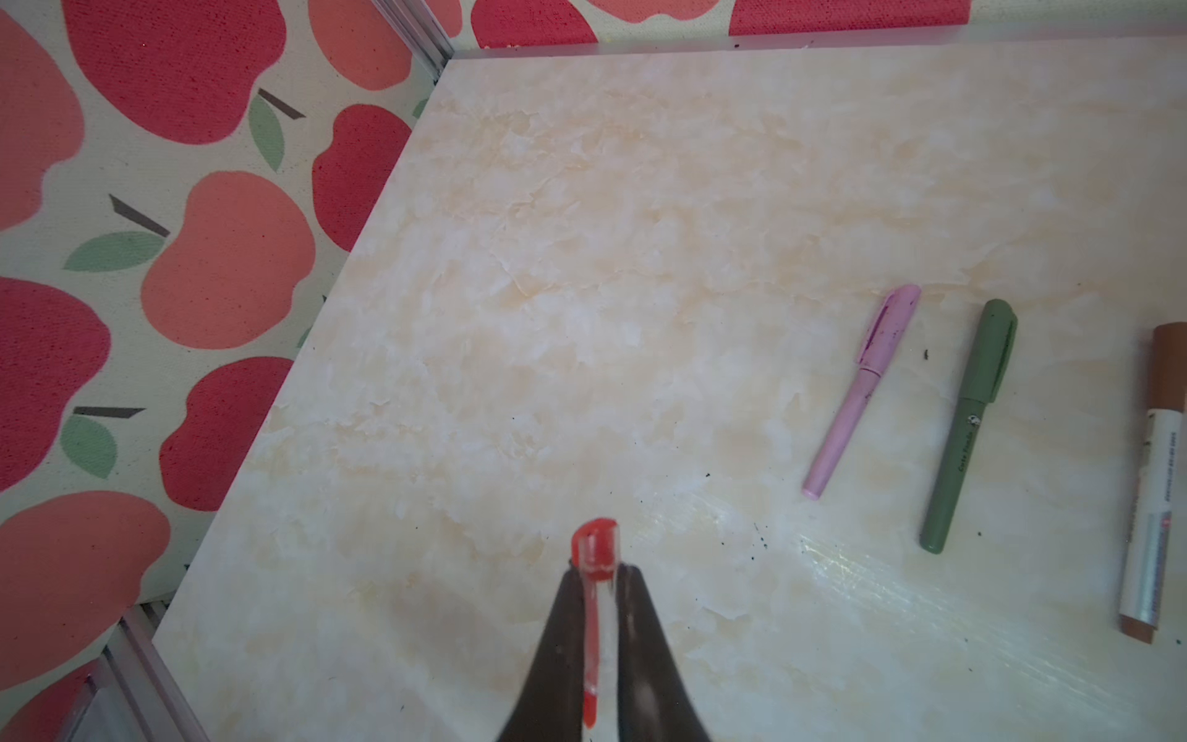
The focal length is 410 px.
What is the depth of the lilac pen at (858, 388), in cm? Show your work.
Actual span ≈ 13.7 cm
Endpoints: (808, 496), (908, 284)
Apparent span = √((908 - 808)² + (496 - 284)²) = 234 px
Depth = focal length × actual span / apparent span = 410 × 13.7 / 234 = 24.0 cm
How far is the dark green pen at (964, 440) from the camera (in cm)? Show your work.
Actual span ≈ 13.8 cm
Endpoints: (933, 553), (1004, 301)
Apparent span = √((1004 - 933)² + (553 - 301)²) = 262 px
Depth = focal length × actual span / apparent span = 410 × 13.8 / 262 = 21.6 cm
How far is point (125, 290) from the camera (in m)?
0.393
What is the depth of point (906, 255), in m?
0.272
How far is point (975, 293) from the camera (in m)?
0.252
